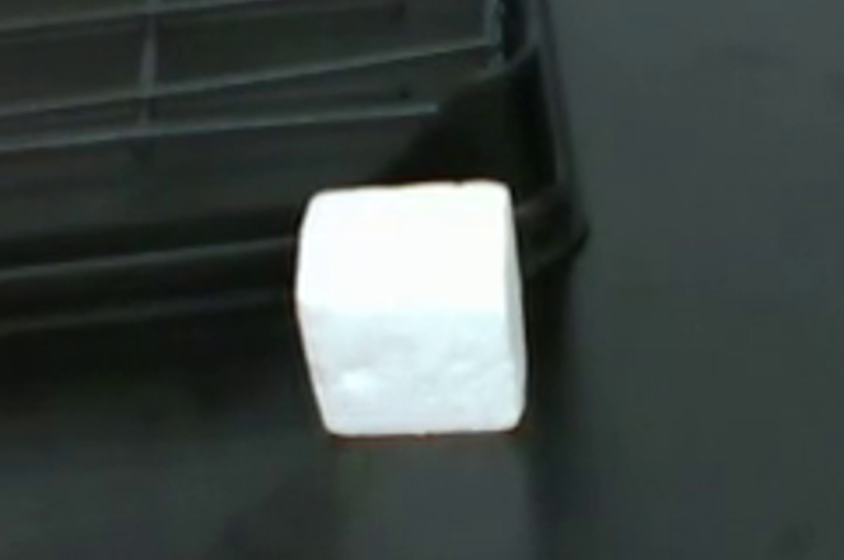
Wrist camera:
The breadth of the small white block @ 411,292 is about 3.8 centimeters.
